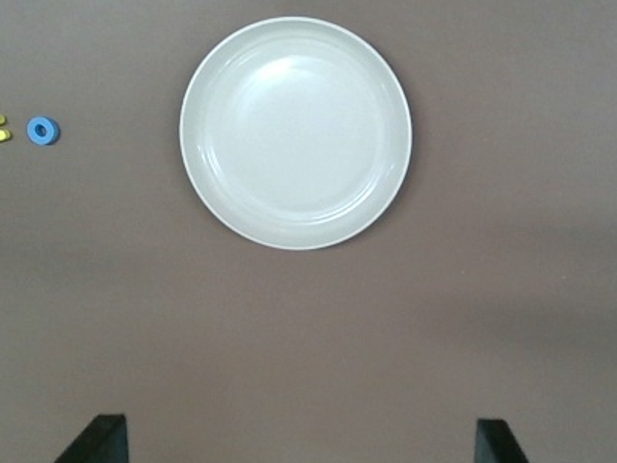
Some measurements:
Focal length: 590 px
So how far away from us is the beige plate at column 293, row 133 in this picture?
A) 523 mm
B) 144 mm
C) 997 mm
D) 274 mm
A)
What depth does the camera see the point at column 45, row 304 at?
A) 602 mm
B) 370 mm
A)
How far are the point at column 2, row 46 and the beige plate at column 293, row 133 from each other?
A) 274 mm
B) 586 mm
A)
